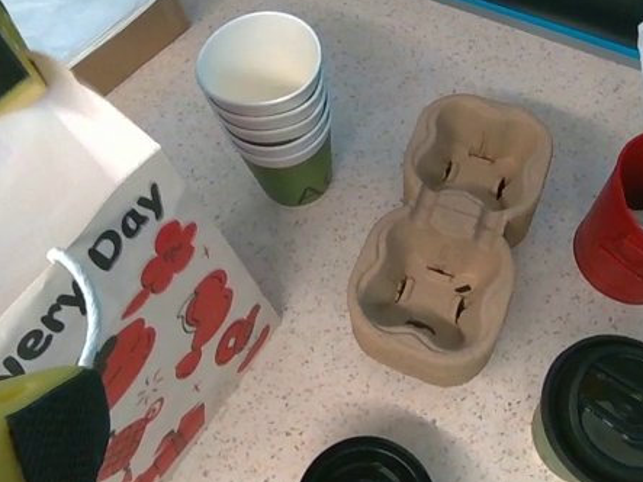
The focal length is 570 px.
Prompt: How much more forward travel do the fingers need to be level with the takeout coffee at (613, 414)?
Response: 15.6 cm

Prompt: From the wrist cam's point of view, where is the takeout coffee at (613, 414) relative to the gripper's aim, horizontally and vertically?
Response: right 13.2 cm / down 18.2 cm

